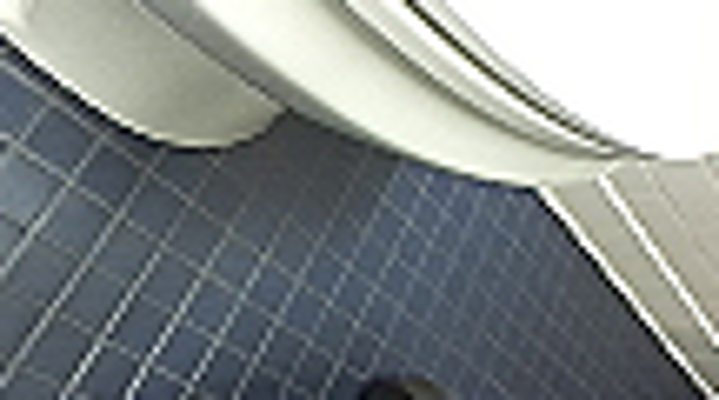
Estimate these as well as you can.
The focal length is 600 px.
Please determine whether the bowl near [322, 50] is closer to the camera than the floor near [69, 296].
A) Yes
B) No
A

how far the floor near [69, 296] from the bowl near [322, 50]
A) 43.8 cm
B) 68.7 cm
A

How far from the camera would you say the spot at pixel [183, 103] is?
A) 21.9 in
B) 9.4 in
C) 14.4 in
A

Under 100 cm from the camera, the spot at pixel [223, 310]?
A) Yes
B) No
A

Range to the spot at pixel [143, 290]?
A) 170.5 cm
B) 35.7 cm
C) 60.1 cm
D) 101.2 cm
C

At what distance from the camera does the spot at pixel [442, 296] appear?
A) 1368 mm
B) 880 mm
B

